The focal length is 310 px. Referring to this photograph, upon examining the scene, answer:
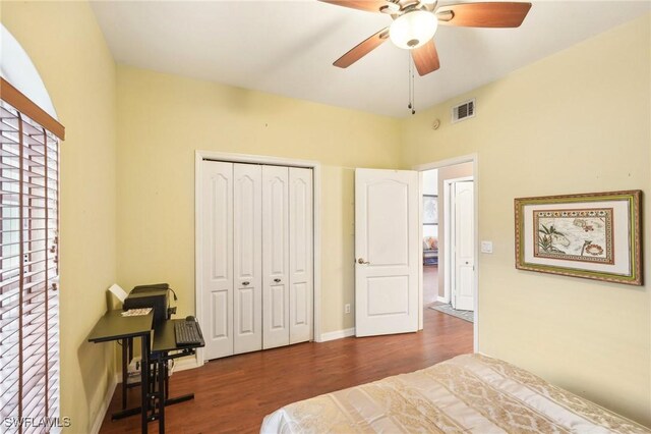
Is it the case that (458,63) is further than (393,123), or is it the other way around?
(393,123)

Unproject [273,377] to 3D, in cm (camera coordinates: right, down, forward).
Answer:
(-48, 146, 280)

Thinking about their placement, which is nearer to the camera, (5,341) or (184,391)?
(5,341)

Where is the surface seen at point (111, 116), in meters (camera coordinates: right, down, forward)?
(-1.76, -0.82, 2.52)

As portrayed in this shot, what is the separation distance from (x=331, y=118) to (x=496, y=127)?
1.78 metres

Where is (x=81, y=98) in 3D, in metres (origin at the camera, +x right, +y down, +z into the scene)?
(-1.40, -0.68, 1.77)

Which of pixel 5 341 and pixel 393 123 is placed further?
pixel 393 123

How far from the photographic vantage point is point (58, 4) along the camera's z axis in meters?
1.44

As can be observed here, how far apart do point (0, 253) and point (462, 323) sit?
15.2ft

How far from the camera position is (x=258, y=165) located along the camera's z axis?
330 centimetres

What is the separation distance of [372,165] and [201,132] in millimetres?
2075

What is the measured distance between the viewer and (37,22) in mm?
1233

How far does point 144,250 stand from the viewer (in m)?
2.78

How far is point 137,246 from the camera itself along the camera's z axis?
275cm

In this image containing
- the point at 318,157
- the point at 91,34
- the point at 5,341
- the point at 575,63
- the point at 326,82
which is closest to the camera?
the point at 5,341

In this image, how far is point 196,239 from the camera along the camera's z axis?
117 inches

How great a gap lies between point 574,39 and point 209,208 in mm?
3341

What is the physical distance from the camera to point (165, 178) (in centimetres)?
286

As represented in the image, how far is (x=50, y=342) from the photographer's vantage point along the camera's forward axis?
4.41 feet

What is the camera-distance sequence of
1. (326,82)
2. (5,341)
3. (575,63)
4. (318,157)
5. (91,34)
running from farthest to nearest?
(318,157)
(326,82)
(575,63)
(91,34)
(5,341)

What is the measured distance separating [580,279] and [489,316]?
2.85ft

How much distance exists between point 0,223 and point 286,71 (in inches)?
93.6

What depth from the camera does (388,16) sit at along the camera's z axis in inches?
80.4
